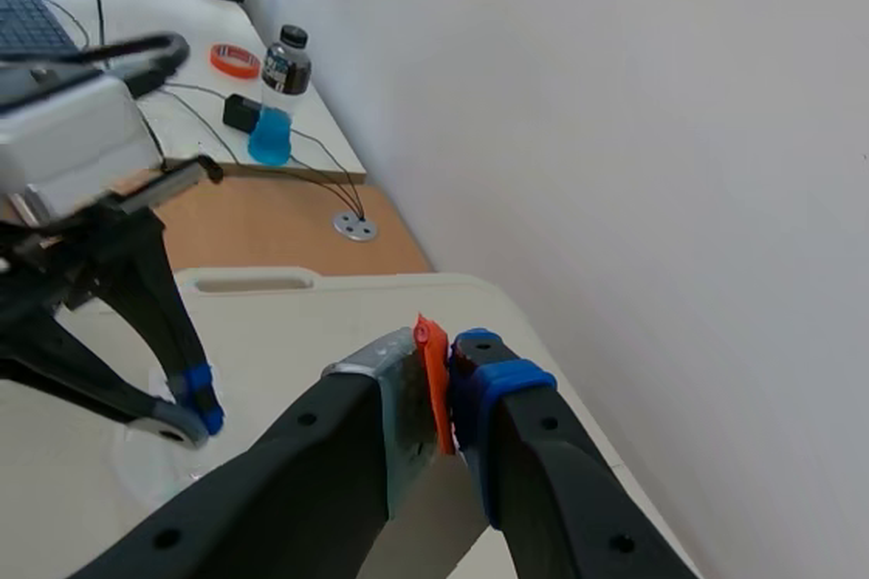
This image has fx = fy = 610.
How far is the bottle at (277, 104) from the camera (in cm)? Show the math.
True span ~ 22.7 cm
Edges: (263, 164), (297, 27)
Span in pixels = sqrt((297 - 263)**2 + (164 - 27)**2) = 141 px
Depth = focal length * true span / span in pixels = 610 * 22.7 / 141 = 98.2 cm
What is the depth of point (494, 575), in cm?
45.0
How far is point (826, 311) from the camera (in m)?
0.56
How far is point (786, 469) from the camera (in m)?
0.60
